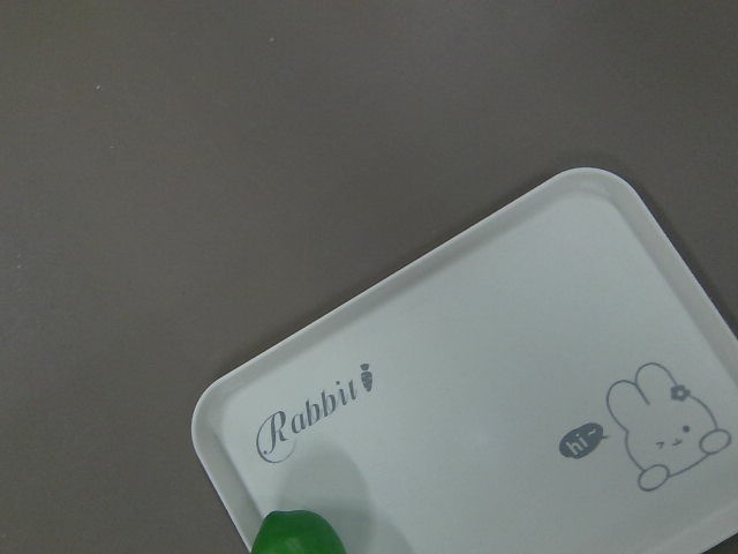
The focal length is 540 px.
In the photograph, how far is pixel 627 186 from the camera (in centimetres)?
31.5

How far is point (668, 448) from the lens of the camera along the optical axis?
1.012ft

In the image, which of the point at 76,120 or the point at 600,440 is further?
the point at 76,120

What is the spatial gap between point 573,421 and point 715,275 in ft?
0.398

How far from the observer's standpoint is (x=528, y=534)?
312 millimetres

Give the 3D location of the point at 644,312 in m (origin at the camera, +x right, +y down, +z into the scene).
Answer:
(0.162, 0.019, 0.316)

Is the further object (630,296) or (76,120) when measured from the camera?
(76,120)

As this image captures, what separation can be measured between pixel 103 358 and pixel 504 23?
33.5 centimetres

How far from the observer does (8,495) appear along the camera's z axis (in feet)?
1.140

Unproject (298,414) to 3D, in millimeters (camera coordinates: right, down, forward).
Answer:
(-44, 83, 331)

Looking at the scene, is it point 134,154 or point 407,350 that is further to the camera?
point 134,154

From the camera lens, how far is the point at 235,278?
0.343 m

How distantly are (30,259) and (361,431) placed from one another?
0.813 feet

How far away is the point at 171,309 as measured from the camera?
346mm

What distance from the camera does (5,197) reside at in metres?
0.363

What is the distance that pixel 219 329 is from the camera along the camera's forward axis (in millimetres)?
342

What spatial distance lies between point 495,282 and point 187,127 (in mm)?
223

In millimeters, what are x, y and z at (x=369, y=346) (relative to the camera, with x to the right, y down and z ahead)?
(0, 41, 330)

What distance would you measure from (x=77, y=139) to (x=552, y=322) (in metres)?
0.331

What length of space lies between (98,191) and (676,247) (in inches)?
14.46

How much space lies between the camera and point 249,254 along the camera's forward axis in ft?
1.127
